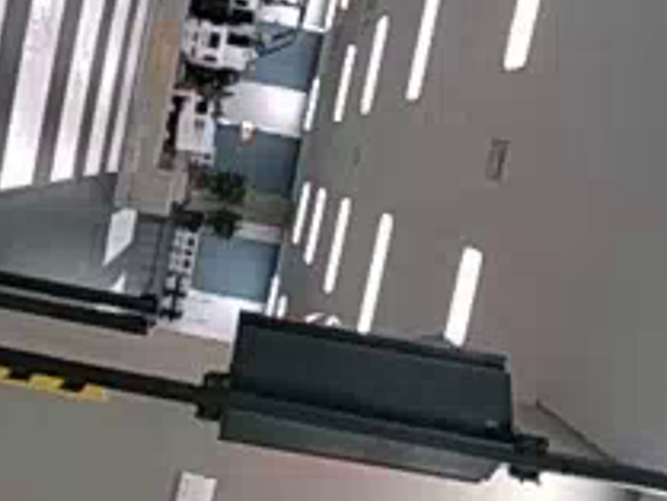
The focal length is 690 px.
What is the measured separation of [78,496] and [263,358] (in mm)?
1078

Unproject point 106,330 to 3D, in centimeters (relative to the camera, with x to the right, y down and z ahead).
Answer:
(-85.8, 30.5, 254.7)

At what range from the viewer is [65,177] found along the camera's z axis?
4.18m

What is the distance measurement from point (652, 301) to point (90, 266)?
14.046ft

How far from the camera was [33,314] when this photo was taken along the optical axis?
2293mm

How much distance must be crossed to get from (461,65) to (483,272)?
70.67 inches

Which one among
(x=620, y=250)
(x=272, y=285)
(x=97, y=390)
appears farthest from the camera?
(x=272, y=285)

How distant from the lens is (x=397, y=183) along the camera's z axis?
6410mm

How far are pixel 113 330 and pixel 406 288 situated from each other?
331.5cm

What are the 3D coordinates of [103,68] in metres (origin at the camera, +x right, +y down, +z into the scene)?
(-1.608, -1.276, 4.589)

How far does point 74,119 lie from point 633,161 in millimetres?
3072

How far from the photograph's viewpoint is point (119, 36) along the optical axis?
4936 mm

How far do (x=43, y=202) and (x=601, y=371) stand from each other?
9.479 ft

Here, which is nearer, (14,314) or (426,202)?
(14,314)

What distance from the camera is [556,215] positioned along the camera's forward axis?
3514 millimetres

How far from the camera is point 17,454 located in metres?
2.27

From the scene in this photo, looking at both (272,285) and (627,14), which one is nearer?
(627,14)

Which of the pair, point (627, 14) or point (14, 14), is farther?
point (627, 14)

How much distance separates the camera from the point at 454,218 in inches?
189.44

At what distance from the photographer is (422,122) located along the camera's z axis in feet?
19.63

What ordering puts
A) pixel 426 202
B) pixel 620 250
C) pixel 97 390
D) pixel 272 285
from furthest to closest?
pixel 272 285 → pixel 426 202 → pixel 620 250 → pixel 97 390

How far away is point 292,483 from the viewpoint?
243.3 centimetres

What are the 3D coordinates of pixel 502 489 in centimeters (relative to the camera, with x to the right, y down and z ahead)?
(55.9, 81.3, 255.4)
